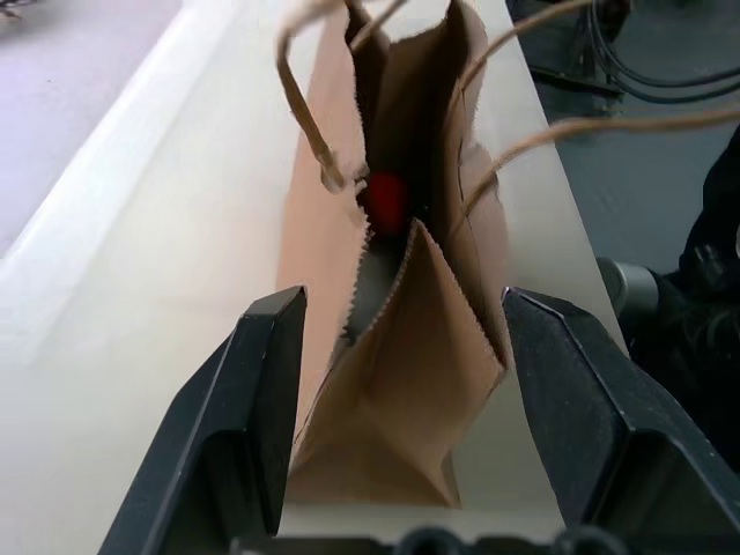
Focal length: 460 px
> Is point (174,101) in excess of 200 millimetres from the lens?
yep
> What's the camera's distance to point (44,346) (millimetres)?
237 millimetres
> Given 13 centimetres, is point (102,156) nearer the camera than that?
nope
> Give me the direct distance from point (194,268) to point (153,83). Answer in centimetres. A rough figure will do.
19 centimetres
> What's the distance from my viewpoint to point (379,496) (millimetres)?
202 millimetres
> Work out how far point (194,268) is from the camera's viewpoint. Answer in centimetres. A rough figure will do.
27 centimetres
